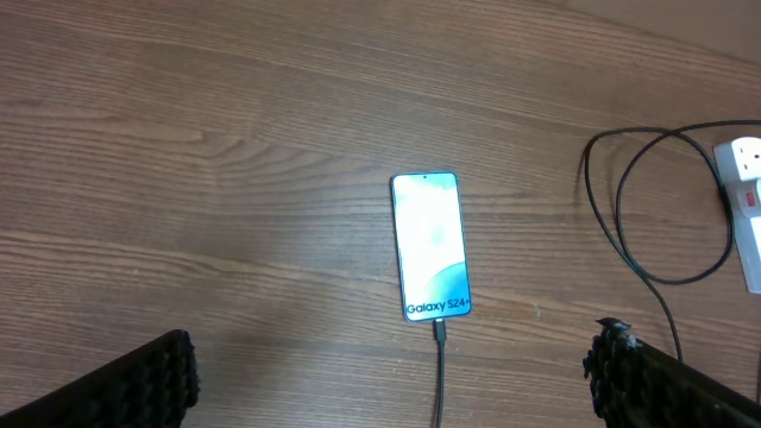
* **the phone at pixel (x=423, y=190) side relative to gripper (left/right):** Right.
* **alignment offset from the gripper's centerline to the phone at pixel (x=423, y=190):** 4.6 cm to the right, 9.0 cm down.
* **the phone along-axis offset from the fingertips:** 31.9 cm.
